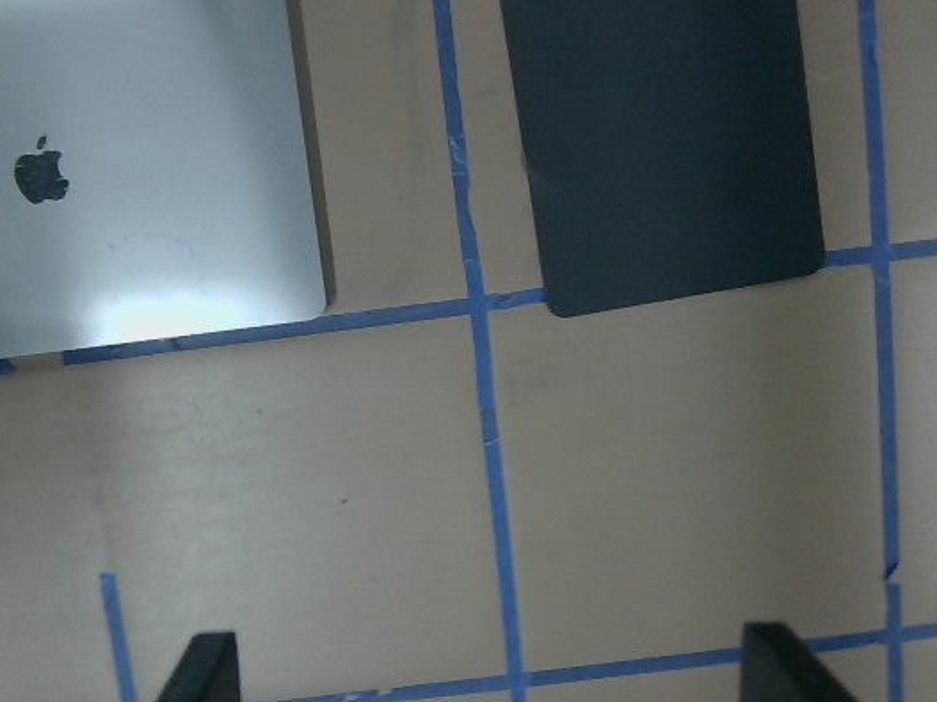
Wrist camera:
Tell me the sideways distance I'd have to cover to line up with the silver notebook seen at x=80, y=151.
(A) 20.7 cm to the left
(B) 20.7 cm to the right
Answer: A
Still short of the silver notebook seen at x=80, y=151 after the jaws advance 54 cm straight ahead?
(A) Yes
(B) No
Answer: B
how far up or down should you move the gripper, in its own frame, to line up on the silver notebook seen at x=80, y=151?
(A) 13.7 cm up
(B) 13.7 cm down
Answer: A
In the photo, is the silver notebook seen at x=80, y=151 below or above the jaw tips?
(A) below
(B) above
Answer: B
